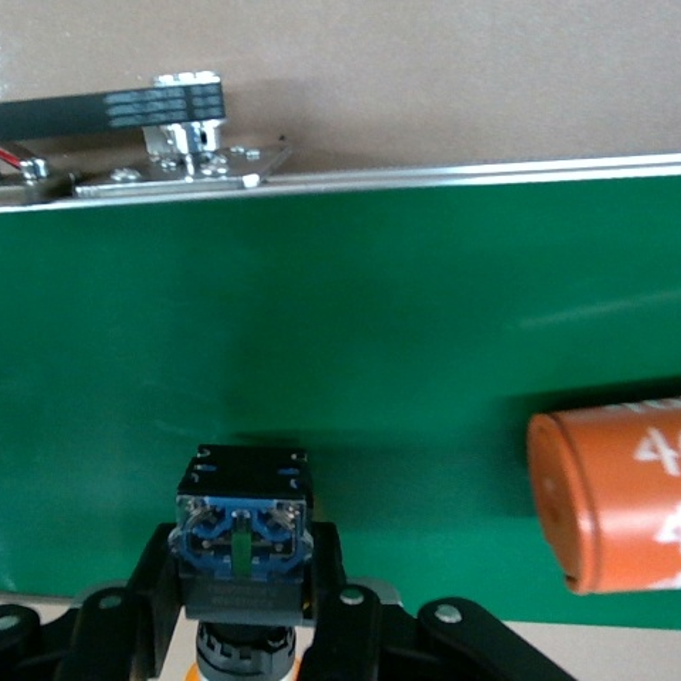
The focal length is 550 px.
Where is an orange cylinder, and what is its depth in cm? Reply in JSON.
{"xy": [632, 478], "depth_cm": 12.8}
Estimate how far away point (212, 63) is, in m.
0.18
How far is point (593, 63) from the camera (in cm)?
17.0
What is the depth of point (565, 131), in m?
0.18
